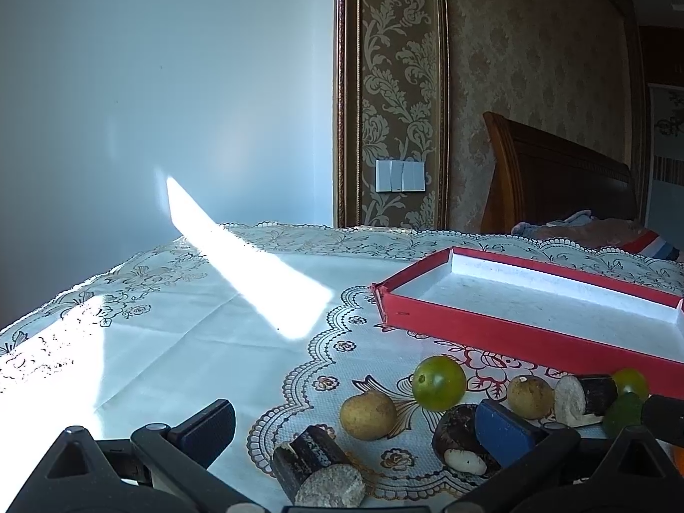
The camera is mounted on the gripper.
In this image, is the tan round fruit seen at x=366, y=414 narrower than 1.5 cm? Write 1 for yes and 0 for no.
0

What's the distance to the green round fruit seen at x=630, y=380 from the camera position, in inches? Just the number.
7.5

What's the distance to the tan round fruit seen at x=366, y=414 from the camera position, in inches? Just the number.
7.4

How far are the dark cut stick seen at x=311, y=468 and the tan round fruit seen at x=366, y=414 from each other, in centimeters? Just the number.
5.5

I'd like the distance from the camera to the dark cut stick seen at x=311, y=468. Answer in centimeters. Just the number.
14.0

